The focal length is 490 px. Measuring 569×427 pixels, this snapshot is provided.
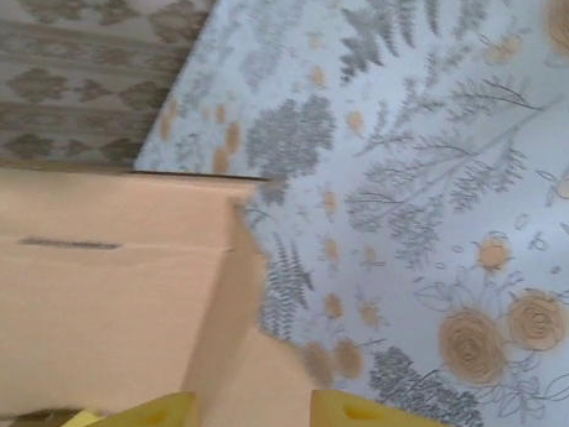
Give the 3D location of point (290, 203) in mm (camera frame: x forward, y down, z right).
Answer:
(411, -8, 5)

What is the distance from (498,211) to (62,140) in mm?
636

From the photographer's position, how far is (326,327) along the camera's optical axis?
374 millimetres

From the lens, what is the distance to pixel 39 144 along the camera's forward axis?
69.1cm

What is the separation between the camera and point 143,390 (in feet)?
1.015

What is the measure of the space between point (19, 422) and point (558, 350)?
1.052 feet

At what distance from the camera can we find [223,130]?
510mm

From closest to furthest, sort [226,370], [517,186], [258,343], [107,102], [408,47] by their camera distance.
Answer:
[258,343], [226,370], [517,186], [408,47], [107,102]

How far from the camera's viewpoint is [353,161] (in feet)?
1.130

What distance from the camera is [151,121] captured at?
0.718 metres

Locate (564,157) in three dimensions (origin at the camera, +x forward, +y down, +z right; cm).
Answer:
(22.8, -2.5, 12.6)

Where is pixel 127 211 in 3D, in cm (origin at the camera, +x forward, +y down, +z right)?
(19.0, -0.1, -6.3)

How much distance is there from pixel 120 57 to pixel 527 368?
531 mm

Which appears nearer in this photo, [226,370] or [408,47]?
[226,370]

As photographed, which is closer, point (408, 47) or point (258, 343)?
point (258, 343)

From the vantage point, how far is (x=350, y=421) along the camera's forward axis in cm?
7.6

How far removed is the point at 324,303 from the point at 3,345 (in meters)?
0.224

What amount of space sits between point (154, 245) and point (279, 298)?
0.236 metres

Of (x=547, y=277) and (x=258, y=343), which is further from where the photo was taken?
(x=547, y=277)

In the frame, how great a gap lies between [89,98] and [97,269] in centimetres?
48.5

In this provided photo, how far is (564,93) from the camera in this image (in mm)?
228

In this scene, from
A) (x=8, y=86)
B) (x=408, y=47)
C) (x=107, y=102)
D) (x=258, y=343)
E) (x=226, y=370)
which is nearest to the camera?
(x=258, y=343)

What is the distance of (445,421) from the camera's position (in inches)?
11.18
